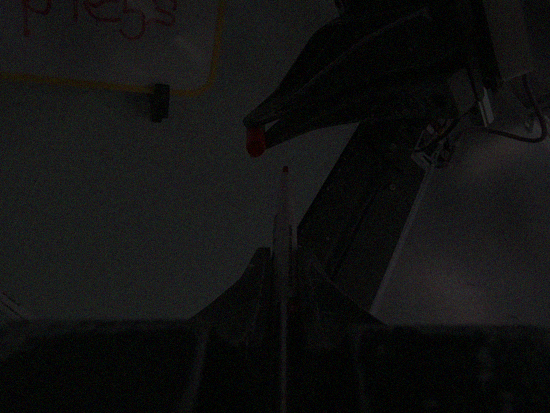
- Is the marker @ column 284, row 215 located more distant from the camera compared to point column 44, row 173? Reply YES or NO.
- NO
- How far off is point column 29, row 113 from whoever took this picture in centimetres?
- 31.9 cm
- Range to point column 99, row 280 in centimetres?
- 31.1 cm
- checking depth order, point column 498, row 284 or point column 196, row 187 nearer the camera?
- point column 196, row 187
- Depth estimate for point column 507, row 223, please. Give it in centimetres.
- 58.8 cm
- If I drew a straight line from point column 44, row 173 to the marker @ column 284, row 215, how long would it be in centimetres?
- 25.0 cm
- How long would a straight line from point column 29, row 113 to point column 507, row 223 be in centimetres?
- 66.0 cm
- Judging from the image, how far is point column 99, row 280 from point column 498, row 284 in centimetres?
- 53.1 cm
